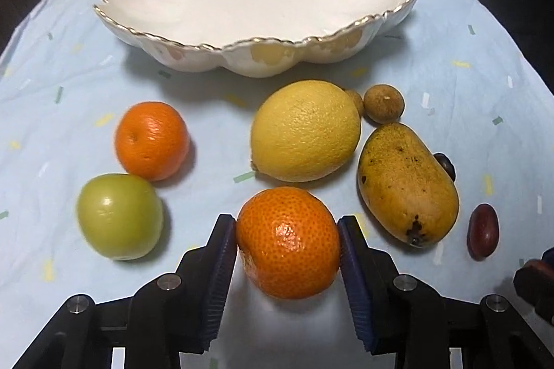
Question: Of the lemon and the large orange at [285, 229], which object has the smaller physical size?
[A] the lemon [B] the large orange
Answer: B

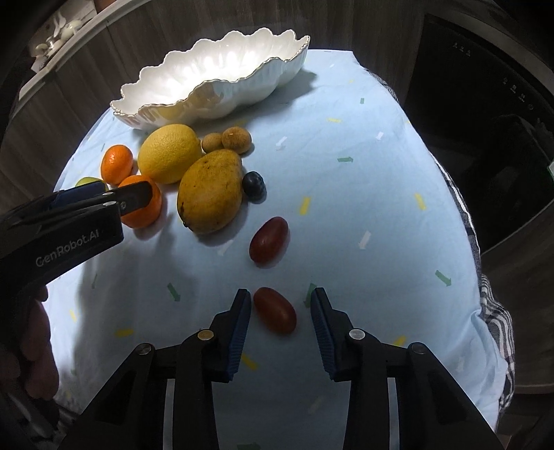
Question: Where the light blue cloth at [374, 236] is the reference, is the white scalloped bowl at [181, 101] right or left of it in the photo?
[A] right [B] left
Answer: B

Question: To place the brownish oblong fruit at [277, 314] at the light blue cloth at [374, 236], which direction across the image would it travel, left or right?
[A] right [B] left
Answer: A

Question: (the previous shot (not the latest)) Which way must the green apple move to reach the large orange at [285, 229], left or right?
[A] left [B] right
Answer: B

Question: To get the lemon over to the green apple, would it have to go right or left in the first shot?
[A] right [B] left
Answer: B

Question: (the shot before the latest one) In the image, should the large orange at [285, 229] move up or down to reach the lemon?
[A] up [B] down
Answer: A

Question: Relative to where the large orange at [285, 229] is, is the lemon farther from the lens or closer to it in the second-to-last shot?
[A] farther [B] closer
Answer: A

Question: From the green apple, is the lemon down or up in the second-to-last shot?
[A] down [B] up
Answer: B

